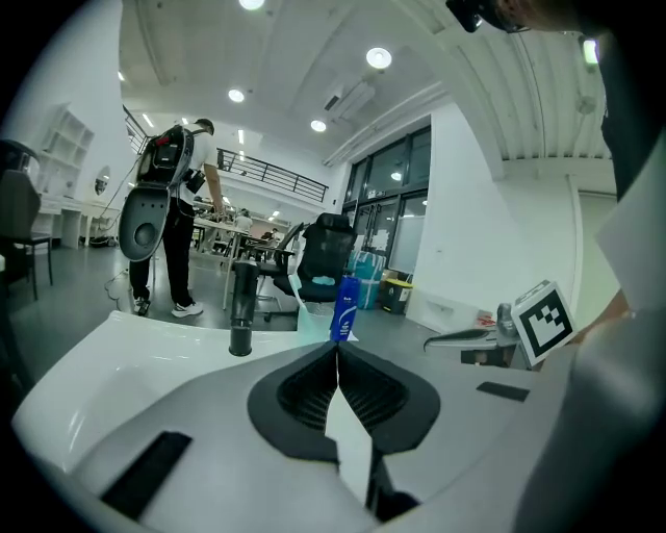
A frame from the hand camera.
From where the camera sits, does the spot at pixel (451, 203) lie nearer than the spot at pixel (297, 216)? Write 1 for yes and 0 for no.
1
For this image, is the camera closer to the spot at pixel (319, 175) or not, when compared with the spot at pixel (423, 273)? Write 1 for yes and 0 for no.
0
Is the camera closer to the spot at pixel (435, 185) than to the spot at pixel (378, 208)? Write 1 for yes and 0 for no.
1
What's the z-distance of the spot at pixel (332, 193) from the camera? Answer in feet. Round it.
18 ft.
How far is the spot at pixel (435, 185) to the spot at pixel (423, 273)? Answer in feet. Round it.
I get 5 ft.
